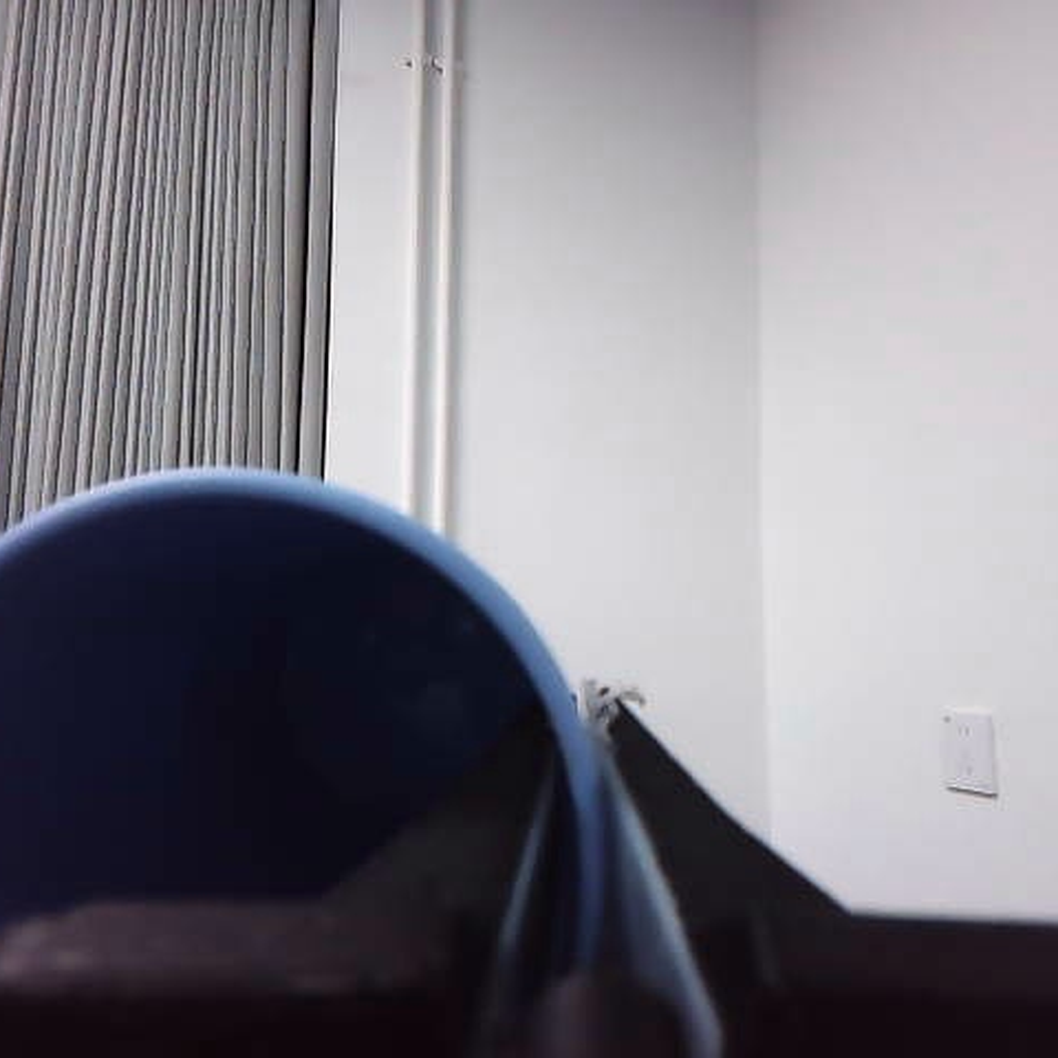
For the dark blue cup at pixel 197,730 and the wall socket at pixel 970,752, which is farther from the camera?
the wall socket
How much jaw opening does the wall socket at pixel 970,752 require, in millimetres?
around 74mm
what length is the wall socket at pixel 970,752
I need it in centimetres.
around 10.7cm
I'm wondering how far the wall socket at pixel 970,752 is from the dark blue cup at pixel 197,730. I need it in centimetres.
around 122.3cm
